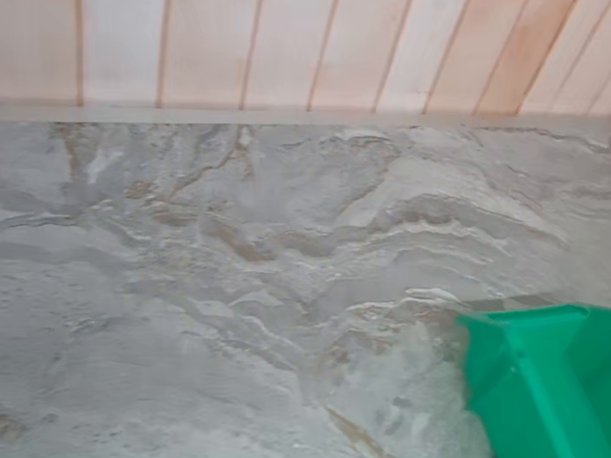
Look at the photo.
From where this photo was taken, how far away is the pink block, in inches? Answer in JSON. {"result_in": null}
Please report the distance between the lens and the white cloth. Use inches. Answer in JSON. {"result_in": null}
